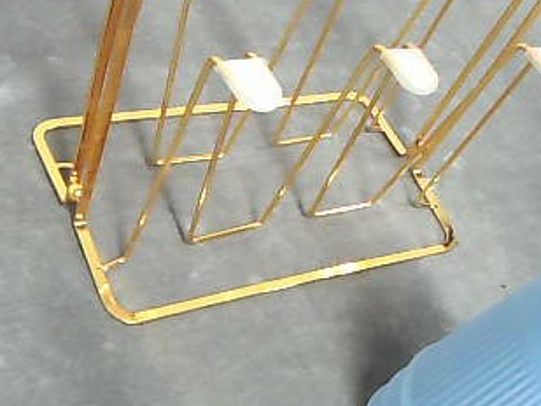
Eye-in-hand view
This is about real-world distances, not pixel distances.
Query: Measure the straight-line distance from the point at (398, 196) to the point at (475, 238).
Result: 5.6 centimeters.
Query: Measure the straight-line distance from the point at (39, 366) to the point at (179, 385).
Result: 6.5 centimeters.
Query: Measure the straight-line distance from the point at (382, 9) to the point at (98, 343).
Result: 37.1 centimeters.
